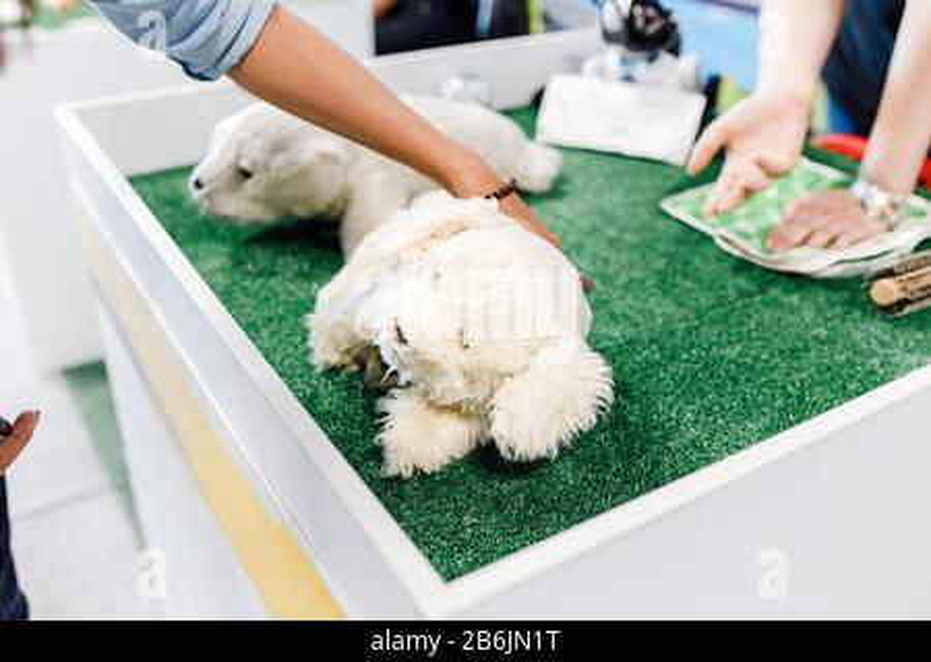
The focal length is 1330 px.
In camera coordinates, the smaller white plush toy near (346, 172) has a depth of 1.8 m.
